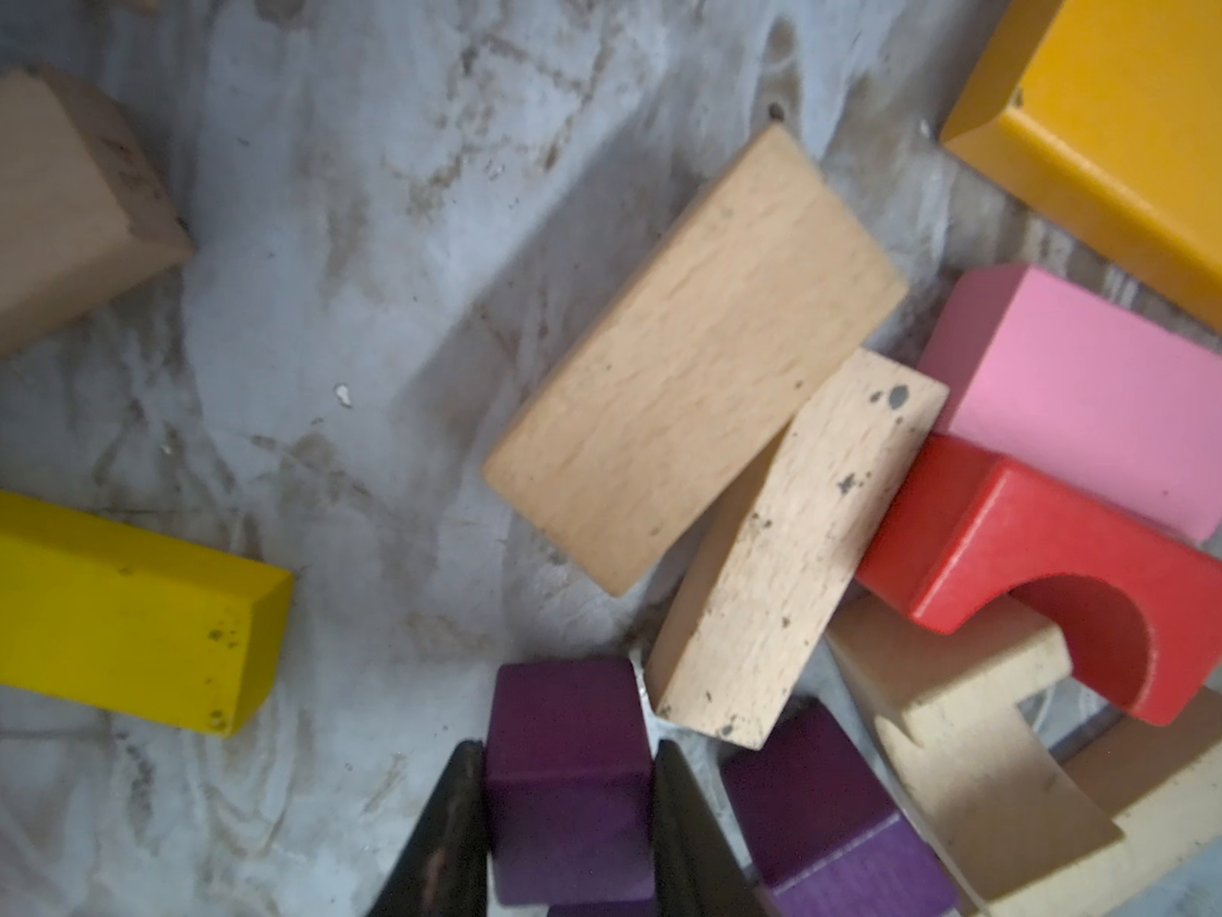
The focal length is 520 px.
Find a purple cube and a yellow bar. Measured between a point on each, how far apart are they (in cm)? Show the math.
Purple cube: at (566, 766), depth ≈ 8.5 cm
Yellow bar: at (1, 587), depth ≈ 8.7 cm
Gap in the image plane ≈ 10.0 cm
Depth gap = 8.7 − 8.5 = 0.2 cm
Distance = √(gap in the image plane² + depth gap²) = √(10.0² + 0.2²) = 10.0 cm
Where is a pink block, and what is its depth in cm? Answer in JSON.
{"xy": [1085, 393], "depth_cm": 8.8}
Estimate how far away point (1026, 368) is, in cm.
8.6
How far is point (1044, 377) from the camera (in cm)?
8.7
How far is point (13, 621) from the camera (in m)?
0.09
